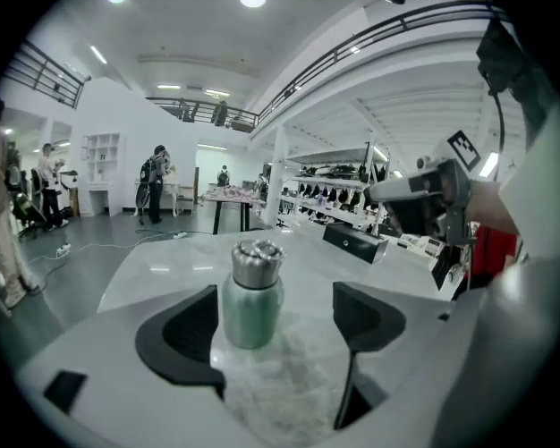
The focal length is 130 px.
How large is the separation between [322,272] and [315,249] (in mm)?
155

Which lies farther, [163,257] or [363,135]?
[363,135]

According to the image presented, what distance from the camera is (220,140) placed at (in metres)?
4.374

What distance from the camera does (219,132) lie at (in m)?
4.218

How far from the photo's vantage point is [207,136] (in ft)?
13.363

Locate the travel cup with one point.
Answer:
[250, 302]

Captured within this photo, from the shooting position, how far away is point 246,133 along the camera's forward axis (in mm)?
4683

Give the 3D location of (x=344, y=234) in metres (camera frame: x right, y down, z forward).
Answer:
(0.269, 0.045, 0.530)

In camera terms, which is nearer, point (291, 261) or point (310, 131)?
point (291, 261)

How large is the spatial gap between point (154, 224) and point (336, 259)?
10.542 ft

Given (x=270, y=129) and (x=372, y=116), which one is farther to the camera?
(x=270, y=129)

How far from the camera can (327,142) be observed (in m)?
3.973

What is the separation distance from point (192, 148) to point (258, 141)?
2271 millimetres

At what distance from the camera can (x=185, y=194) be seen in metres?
3.017

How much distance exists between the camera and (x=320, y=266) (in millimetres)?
386

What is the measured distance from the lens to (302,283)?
302 millimetres

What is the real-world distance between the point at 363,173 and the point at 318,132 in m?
2.974

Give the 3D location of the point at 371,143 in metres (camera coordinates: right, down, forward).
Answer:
(1.019, -0.886, 1.196)
